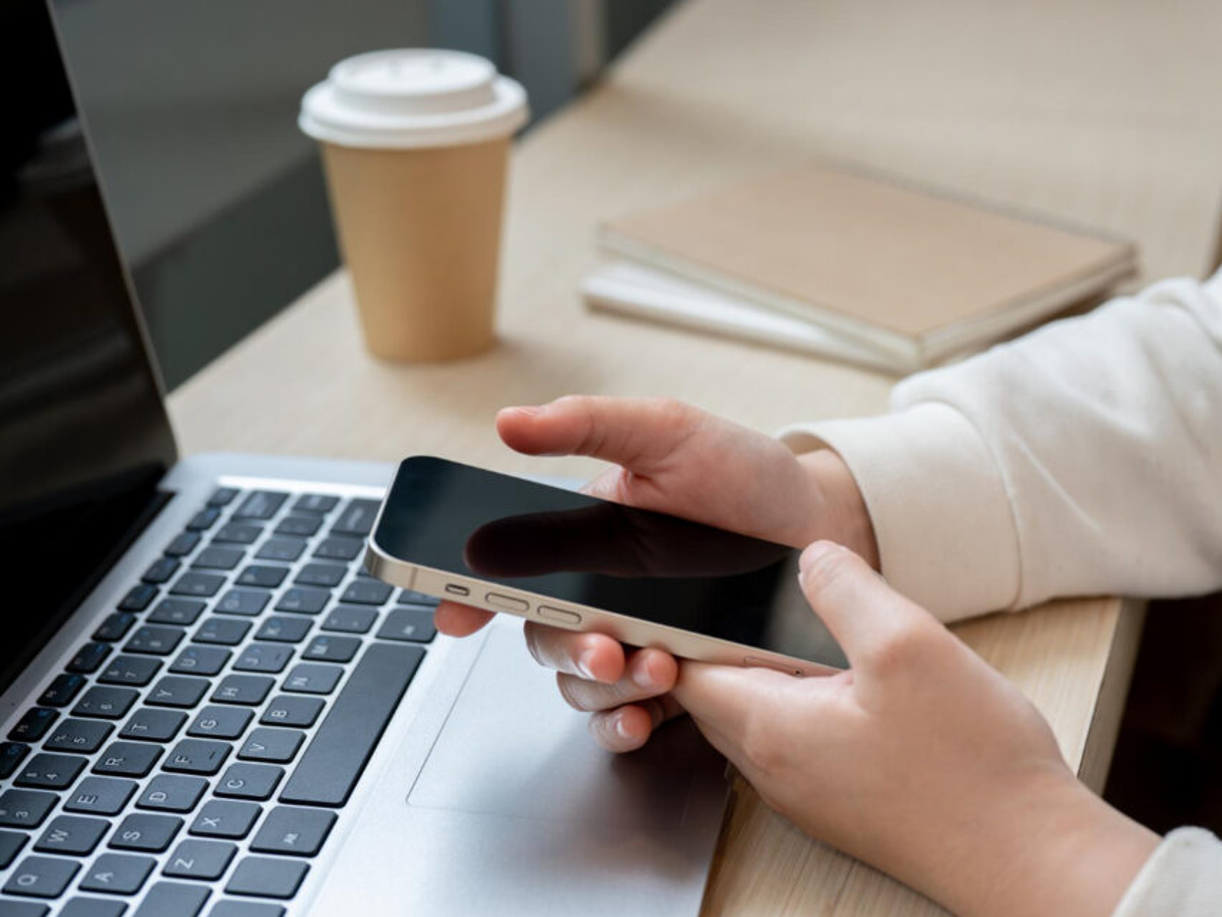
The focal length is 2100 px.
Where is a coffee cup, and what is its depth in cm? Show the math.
Pixel: (418, 193)
Endpoints: (406, 49), (432, 358)
Span in the image = √((432 − 406)² + (358 − 49)²) = 310 px
Real span ≈ 12.0 cm
Distance = focal length × real span ÷ span in the image = 2100 × 12.0 ÷ 310 = 81.3 cm
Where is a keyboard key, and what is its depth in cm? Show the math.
Pixel: (353, 726)
Endpoints: (304, 802), (405, 646)
Span in the image = √((405 − 304)² + (802 − 646)²) = 186 px
Real span ≈ 5.5 cm
Distance = focal length × real span ÷ span in the image = 2100 × 5.5 ÷ 186 = 62.1 cm
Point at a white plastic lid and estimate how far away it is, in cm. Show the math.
Pixel: (412, 102)
Endpoints: (303, 105), (524, 96)
Span in the image = √((524 − 303)² + (105 − 96)²) = 221 px
Real span ≈ 8.4 cm
Distance = focal length × real span ÷ span in the image = 2100 × 8.4 ÷ 221 = 79.8 cm
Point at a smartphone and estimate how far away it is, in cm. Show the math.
Pixel: (595, 566)
Endpoints: (379, 513), (838, 646)
Span in the image = √((838 − 379)² + (646 − 513)²) = 478 px
Real span ≈ 14.0 cm
Distance = focal length × real span ÷ span in the image = 2100 × 14.0 ÷ 478 = 61.5 cm
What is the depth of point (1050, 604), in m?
0.701
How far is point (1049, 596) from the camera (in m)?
0.694
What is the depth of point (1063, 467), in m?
0.716
